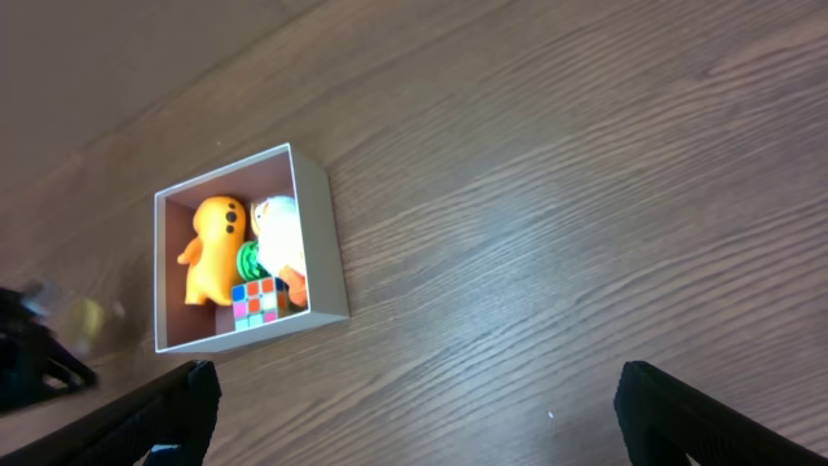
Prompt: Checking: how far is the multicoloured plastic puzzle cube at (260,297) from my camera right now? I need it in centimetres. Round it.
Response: ~47 cm

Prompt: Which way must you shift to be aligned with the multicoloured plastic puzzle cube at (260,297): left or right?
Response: left

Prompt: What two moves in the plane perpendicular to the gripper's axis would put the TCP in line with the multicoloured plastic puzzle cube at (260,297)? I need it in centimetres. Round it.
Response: left by 17 cm, down by 19 cm

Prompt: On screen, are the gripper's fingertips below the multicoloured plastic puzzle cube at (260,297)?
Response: yes

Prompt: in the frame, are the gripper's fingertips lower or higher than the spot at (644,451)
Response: higher

